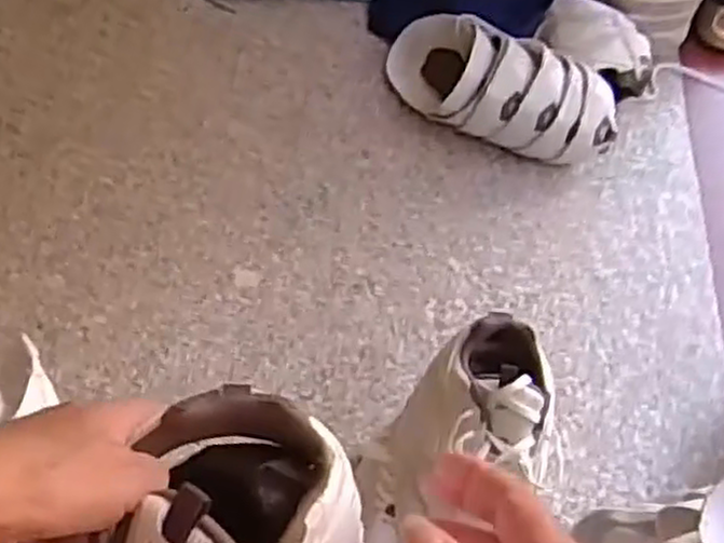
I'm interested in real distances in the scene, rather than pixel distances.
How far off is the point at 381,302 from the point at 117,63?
2.017ft

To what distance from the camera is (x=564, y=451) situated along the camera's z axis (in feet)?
3.299

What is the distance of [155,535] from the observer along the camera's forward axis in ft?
1.016

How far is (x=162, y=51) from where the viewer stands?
4.442 feet

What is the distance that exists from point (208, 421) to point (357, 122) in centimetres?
96.7

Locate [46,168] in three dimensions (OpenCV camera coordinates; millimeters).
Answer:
(-464, -149, 1188)

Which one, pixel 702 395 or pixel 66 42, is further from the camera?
pixel 66 42

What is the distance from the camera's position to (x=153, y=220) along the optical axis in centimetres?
113.1

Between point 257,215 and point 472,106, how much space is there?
34.8 cm

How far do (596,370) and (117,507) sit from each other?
0.856 m

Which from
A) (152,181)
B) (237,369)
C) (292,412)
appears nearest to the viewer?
(292,412)

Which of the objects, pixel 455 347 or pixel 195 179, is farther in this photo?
pixel 195 179

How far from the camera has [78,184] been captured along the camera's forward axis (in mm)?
1177

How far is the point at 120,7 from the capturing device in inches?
55.99

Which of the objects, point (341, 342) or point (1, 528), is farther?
point (341, 342)

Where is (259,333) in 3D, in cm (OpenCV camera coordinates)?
(-13.4, 8.0, 104.1)

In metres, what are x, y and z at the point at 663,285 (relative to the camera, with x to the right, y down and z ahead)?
(0.409, 0.024, 1.173)

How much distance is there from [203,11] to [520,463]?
100.7cm

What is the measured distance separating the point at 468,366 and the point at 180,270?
0.453 meters

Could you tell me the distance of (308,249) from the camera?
1.139 meters

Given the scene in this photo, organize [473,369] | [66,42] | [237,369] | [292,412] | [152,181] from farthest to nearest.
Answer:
[66,42] > [152,181] > [237,369] > [473,369] > [292,412]

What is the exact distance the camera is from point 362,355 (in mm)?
1040

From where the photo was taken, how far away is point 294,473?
0.400 m
